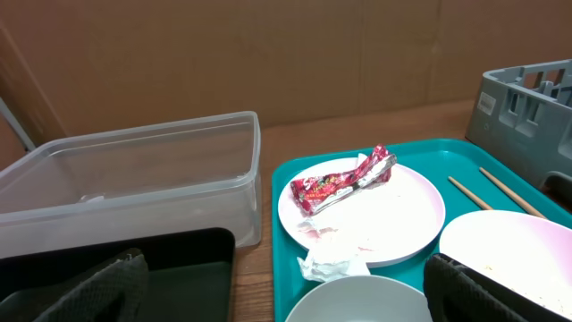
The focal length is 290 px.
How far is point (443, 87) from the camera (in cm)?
59.5
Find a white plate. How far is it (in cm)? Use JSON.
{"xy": [406, 201], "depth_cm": 34.8}
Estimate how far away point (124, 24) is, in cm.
52.1
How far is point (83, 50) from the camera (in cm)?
54.5
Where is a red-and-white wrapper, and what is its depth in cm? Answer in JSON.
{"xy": [316, 190], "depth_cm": 35.1}
